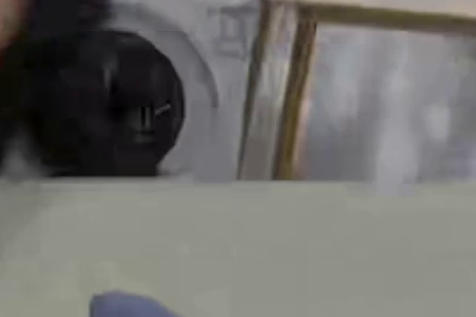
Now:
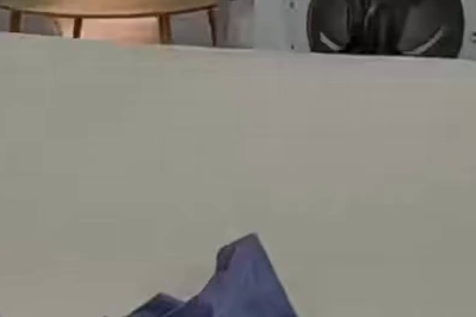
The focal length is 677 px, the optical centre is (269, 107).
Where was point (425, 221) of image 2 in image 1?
out of view
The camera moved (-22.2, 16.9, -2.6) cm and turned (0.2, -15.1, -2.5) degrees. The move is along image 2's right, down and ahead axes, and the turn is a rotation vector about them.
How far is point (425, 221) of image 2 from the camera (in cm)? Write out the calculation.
Match in image 1: out of view, so can't triangulate
Estimated depth ≈ 54.1 cm
